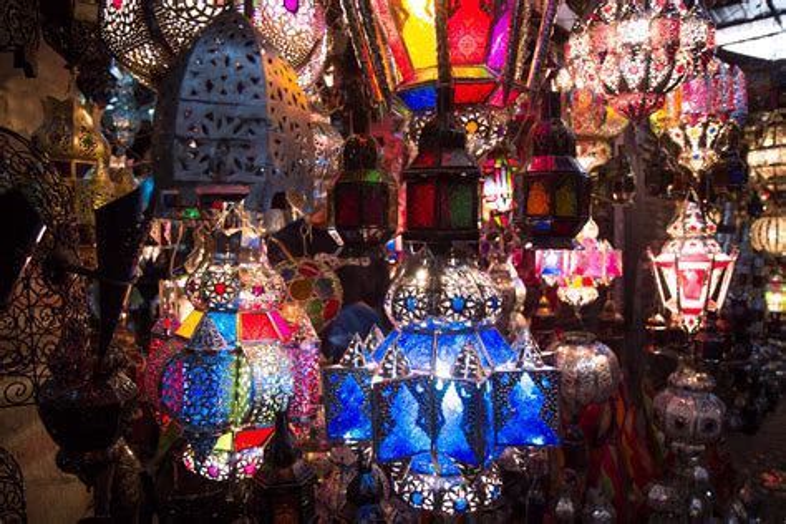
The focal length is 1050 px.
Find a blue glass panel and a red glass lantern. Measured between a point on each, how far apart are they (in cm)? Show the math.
Blue glass panel: at (456, 423), depth ≈ 169.0 cm
Red glass lantern: at (553, 188), depth ≈ 209.0 cm
Offset in the image plane ≈ 46.3 cm
Depth offset = 209.0 − 169.0 = 40.0 cm
Total distance = √(offset in the image plane² + depth offset²) = √(46.3² + 40.0²) = 61.2 cm
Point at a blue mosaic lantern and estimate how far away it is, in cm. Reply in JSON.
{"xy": [443, 390], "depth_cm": 169.9}
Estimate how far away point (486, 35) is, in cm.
168.9
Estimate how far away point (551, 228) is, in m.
2.099
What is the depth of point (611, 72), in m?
2.468
